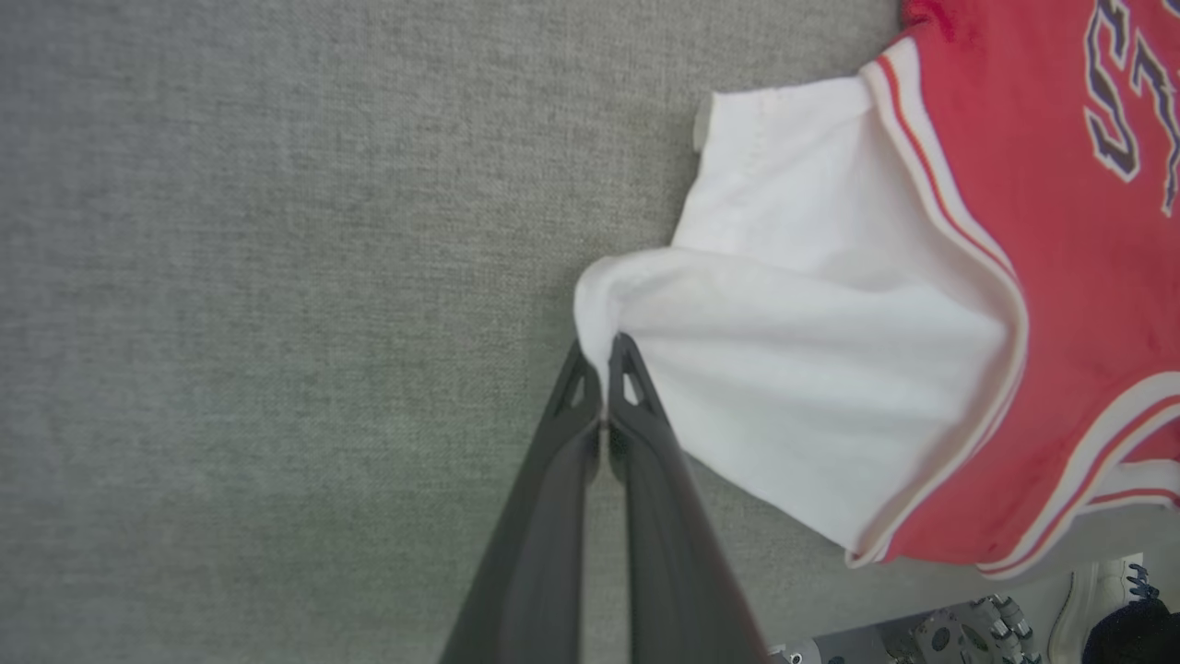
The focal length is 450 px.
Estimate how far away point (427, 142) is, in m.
0.098
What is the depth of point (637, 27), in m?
0.105
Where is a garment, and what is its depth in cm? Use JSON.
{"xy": [899, 314], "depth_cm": 11.5}
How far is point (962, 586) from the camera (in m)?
0.173
